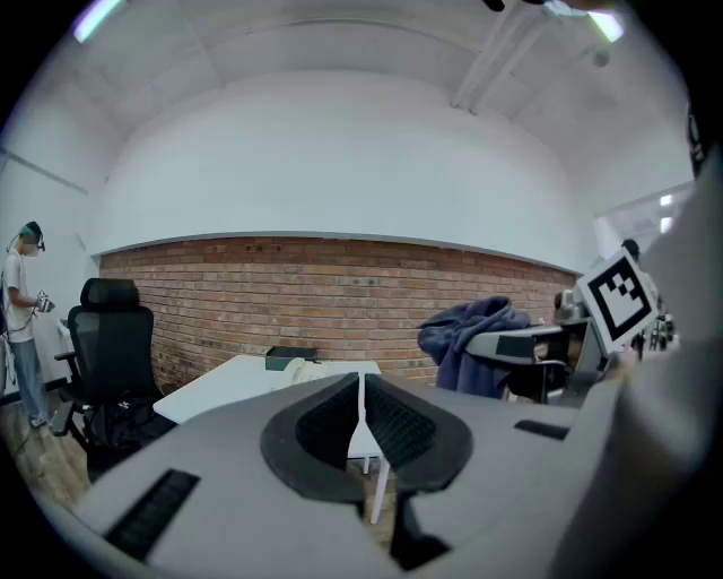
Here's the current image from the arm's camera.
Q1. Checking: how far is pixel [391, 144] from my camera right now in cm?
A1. It's about 84.1 cm away.

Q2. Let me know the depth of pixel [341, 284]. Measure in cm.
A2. It's about 93.6 cm away.

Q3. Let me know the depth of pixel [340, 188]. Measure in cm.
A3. Somewhere near 80.6 cm.

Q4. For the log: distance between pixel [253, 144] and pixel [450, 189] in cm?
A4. My estimate is 124.4 cm.

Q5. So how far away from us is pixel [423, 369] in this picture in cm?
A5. The camera is 96.6 cm from pixel [423, 369].

